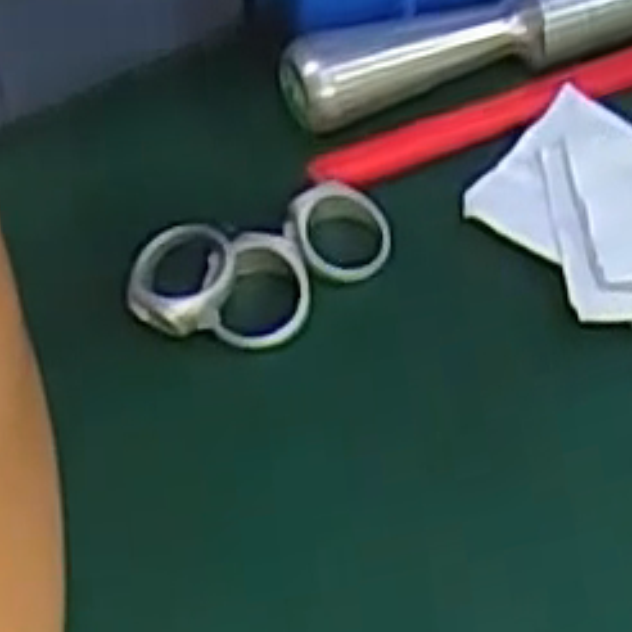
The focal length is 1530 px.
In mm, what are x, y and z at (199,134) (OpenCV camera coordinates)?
(-28, -43, 370)

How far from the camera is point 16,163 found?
373 millimetres

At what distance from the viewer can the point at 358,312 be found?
33.8 cm

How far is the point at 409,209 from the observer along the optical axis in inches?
13.73

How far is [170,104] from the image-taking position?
0.373 metres

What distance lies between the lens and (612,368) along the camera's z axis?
0.317 meters

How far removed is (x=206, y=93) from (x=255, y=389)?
83 millimetres

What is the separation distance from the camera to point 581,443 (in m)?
0.309

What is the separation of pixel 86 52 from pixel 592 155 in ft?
0.395

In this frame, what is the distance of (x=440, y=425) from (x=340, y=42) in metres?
0.097

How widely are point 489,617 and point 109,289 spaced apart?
11.4 cm

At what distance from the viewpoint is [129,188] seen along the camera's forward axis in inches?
14.35

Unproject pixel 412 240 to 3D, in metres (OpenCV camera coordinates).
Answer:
(0.022, -0.017, 0.344)

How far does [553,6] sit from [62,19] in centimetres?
11.6

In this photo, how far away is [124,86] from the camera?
1.238 ft

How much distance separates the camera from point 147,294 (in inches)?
12.89

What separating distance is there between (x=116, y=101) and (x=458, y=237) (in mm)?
94

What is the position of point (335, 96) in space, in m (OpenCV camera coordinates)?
(0.005, -0.051, 0.358)
